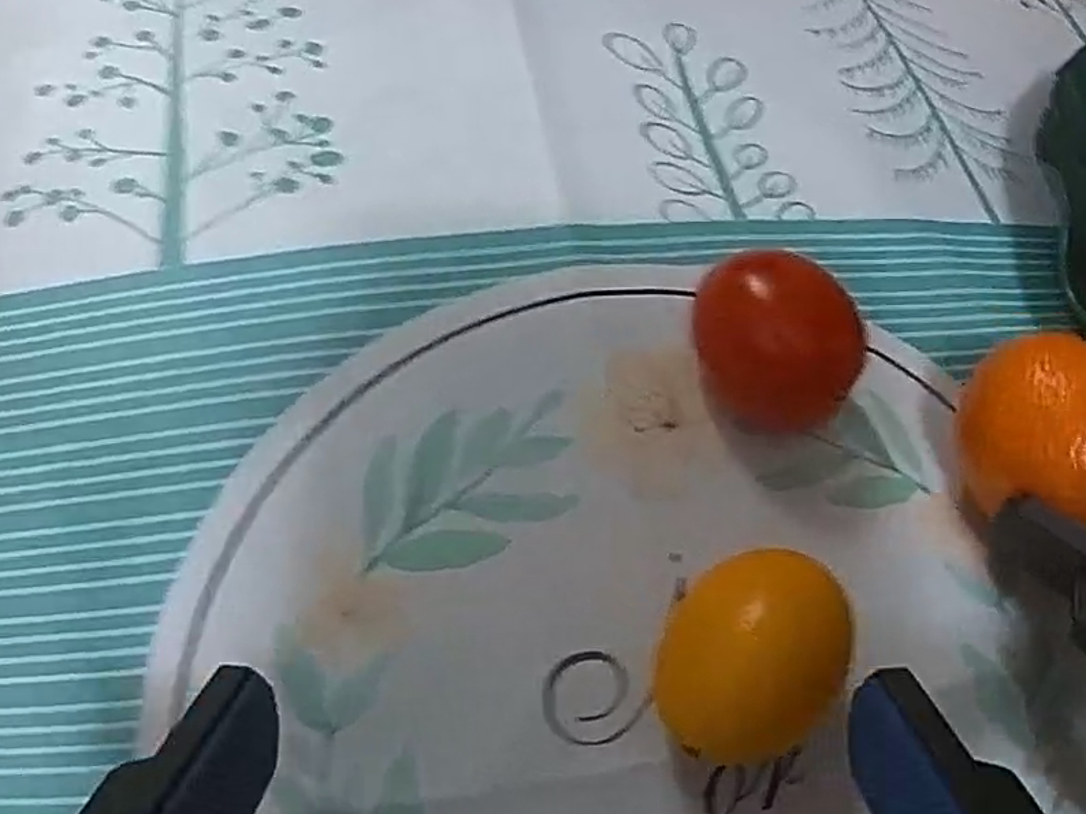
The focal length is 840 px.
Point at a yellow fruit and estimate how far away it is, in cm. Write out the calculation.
Pixel: (759, 643)
Endpoints: (682, 746), (823, 567)
Size in pixels = √((823 − 682)² + (746 − 567)²) = 228 px
Real size ≈ 3.6 cm
Depth = focal length × real size / size in pixels = 840 × 3.6 / 228 = 13.3 cm
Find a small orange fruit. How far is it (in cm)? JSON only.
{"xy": [1055, 422], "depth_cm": 13.4}
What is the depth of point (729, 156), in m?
0.19
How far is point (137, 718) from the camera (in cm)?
12.7
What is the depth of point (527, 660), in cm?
14.2
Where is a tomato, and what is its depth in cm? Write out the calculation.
Pixel: (781, 348)
Endpoints: (778, 251), (778, 431)
Size in pixels = 431 − 251 = 180 px
Real size ≈ 3.4 cm
Depth = focal length × real size / size in pixels = 840 × 3.4 / 180 = 15.9 cm
